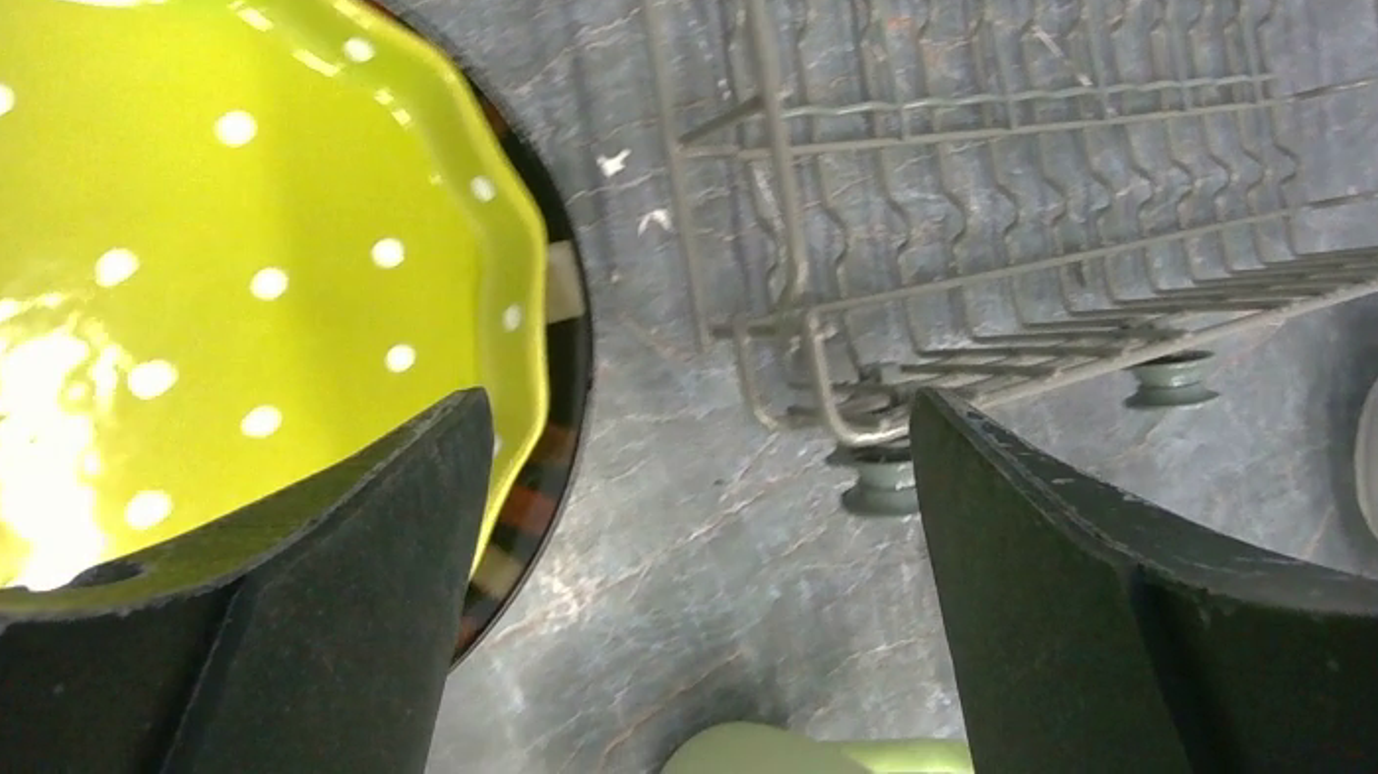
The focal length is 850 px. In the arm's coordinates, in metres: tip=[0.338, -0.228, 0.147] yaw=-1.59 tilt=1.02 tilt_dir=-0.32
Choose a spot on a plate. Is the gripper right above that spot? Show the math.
Plate: at (158, 243)
Where the gripper would land: (553, 393)
Error right in the image: about -0.096 m
Error up in the image: about 0.038 m
Image right, in the arm's axes = (cos(yaw), sin(yaw)) = (cos(-1.59), sin(-1.59)) = (-0.019, -1.000)
Image up, in the arm's axes = (-sin(yaw), cos(yaw)) = (1.000, -0.019)
Move = error right * image right + error up * image up = -0.096 * (-0.019, -1.000) + 0.038 * (1.000, -0.019) = (0.040, 0.095) m
Target = tip + move = (0.338, -0.228) + (0.040, 0.095) = (0.378, -0.133) m
Length of the move = sqrt(0.040^2 + 0.095^2) = 0.103 m
Lined up (within 0.02 m)? 0.103 >= 0.02, so no
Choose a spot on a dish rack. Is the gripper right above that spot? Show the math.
Dish rack: at (1024, 144)
Where the gripper would land: (553, 393)
Error right in the image: about 0.218 m
Error up in the image: about 0.102 m
Image right, in the arm's axes = (cos(yaw), sin(yaw)) = (cos(-1.59), sin(-1.59)) = (-0.019, -1.000)
Image up, in the arm's axes = (-sin(yaw), cos(yaw)) = (1.000, -0.019)
Move = error right * image right + error up * image up = 0.218 * (-0.019, -1.000) + 0.102 * (1.000, -0.019) = (0.098, -0.220) m
Target = tip + move = (0.338, -0.228) + (0.098, -0.220) = (0.436, -0.448) m
Length of the move = sqrt(0.098^2 + (-0.220)^2) = 0.241 m
Lined up (within 0.02 m)? 0.241 >= 0.02, so no
